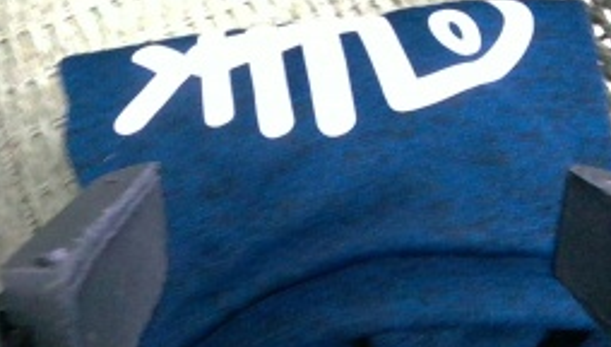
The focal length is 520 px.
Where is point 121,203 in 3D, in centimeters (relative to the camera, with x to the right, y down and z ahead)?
(-2.8, 0.5, 8.1)

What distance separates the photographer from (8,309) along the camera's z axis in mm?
63

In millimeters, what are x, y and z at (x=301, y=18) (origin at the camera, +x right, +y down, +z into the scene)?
(-2, -75, 250)

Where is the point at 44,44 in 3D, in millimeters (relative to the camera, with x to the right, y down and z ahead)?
(-121, -60, 242)

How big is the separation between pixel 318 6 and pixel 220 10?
4.8 centimetres

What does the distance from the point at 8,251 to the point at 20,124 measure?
6.9 centimetres

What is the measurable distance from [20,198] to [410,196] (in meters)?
0.158

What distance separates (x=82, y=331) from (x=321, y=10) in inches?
8.38

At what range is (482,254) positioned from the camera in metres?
0.167

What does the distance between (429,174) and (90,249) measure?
0.427 feet

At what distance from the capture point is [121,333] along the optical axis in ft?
0.258

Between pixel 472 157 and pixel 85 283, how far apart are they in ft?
0.474

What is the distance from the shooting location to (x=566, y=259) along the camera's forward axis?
91mm

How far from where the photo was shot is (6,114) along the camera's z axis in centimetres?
23.1

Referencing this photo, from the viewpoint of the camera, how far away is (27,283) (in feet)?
0.206

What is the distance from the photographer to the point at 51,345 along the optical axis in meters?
0.064

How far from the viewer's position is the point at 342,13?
0.252 metres

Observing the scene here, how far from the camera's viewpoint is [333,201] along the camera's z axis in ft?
0.575
